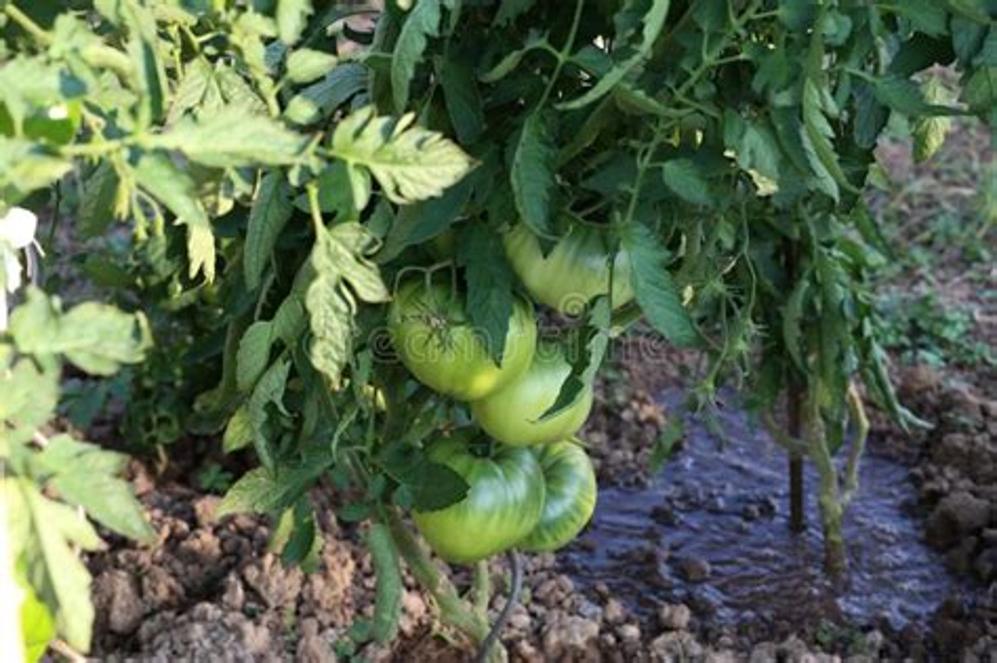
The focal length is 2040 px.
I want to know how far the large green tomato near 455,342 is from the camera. 48.3 in.
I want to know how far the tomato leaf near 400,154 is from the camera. 38.0 in.
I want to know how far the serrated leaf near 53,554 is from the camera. 34.9 in.
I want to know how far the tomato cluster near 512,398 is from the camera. 50.2 in.
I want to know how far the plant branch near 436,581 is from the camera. 55.8 in.
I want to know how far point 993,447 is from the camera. 76.1 in.
